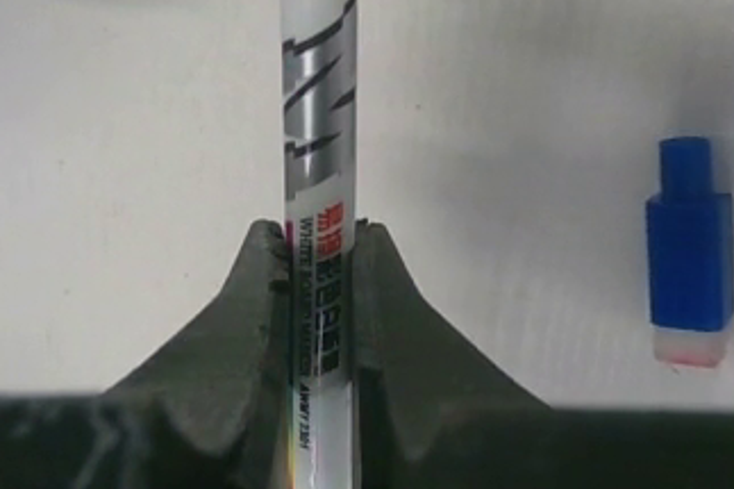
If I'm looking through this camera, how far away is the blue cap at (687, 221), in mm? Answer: Looks like 152 millimetres.
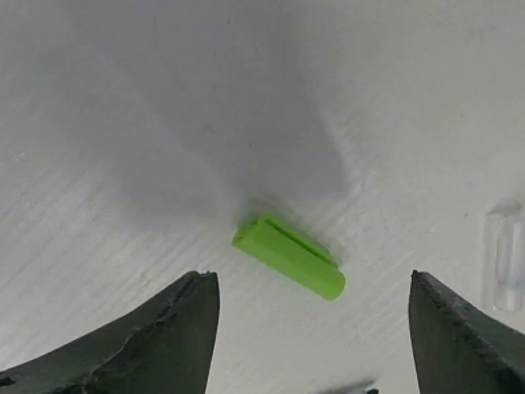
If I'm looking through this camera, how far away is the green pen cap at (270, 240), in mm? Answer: Looks like 172 millimetres.
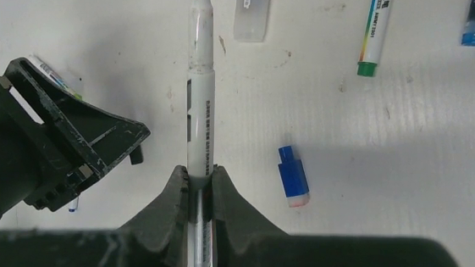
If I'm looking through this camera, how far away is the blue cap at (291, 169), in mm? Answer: Looks like 215 millimetres.
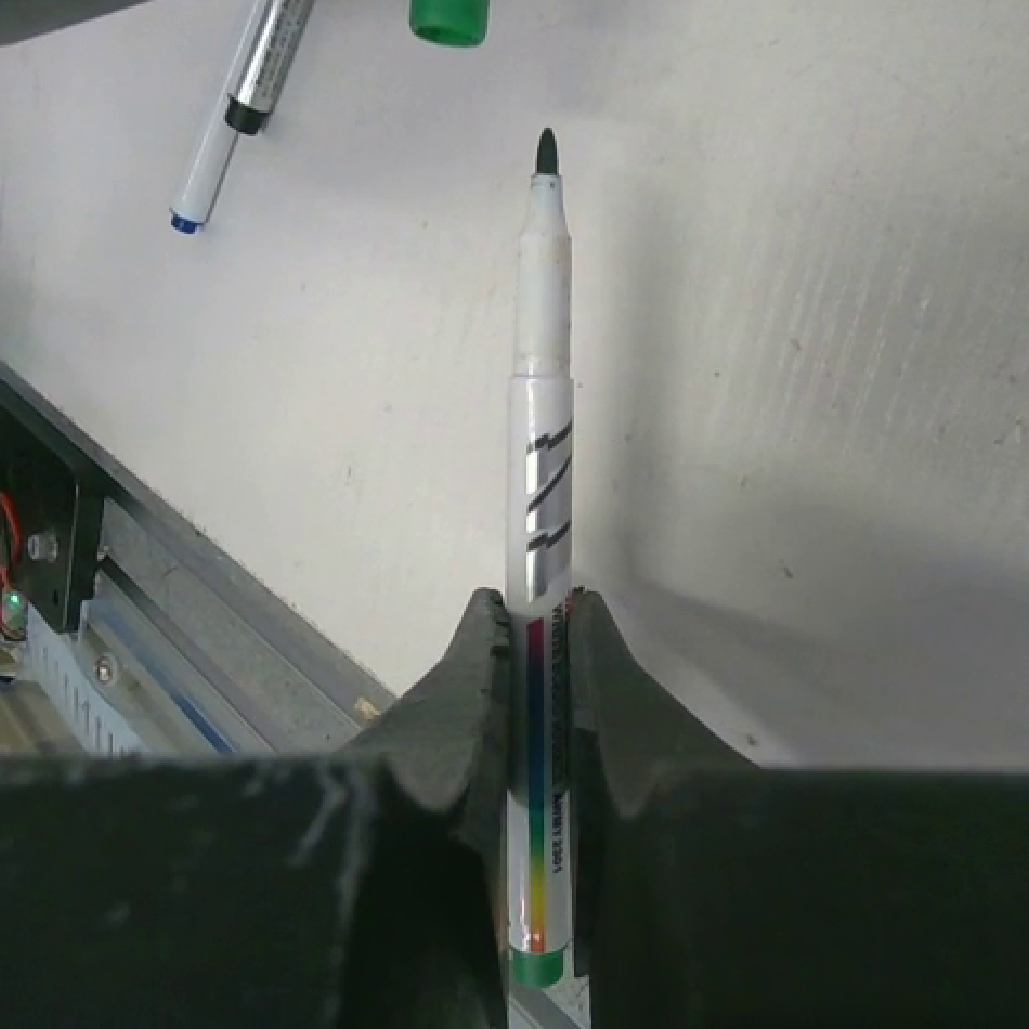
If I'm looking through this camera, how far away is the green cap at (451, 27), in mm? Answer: Looks like 116 millimetres.
